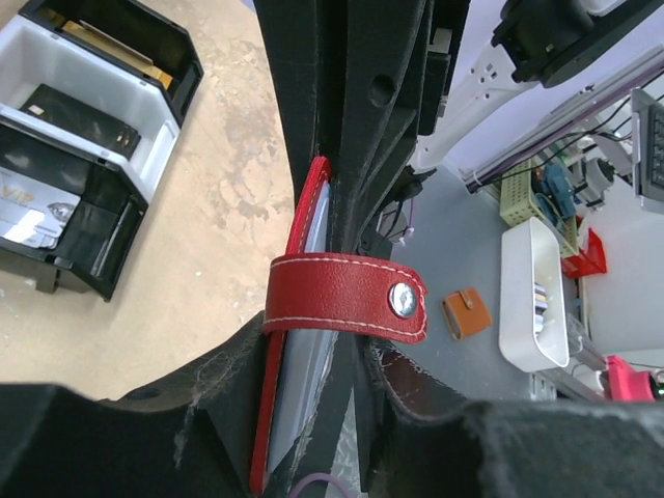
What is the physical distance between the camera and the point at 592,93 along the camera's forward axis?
28.80 inches

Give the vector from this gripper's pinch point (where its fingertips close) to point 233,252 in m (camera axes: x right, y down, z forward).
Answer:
(-0.126, -0.025, 0.377)

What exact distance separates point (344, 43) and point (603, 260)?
3373 mm

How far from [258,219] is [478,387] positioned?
0.463 metres

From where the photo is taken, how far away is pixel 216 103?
2.001ft

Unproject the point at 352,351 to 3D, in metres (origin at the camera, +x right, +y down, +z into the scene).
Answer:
(0.021, 0.138, 0.565)

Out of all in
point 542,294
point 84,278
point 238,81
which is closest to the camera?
point 84,278

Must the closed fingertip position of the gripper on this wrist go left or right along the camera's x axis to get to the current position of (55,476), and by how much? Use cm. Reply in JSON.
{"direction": "left", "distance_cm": 1.7}

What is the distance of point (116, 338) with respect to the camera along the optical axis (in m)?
0.407

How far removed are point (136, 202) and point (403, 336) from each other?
40.5 cm

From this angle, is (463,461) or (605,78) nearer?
(463,461)

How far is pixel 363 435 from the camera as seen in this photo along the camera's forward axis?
10.6cm

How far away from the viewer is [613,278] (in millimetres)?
2784

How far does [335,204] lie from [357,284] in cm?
4.9

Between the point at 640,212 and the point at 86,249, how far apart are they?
347.9 centimetres

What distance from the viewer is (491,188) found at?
39.57 inches

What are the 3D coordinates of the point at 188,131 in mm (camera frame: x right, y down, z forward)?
(-208, -169, 560)

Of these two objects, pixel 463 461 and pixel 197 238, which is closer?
pixel 463 461

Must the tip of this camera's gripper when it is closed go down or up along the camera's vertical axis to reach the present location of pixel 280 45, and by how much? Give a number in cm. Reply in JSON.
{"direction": "up", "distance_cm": 8.8}

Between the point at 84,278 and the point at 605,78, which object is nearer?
the point at 84,278

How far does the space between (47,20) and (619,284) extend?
10.634 feet

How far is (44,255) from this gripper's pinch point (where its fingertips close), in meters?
0.296

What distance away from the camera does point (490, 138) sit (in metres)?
0.882

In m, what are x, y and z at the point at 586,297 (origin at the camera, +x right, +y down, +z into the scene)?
(1.793, 0.321, 2.873)

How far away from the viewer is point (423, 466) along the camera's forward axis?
5.3cm

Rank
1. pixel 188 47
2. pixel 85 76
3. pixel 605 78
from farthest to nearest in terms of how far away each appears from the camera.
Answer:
pixel 605 78 > pixel 188 47 > pixel 85 76

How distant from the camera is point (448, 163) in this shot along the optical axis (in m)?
0.929
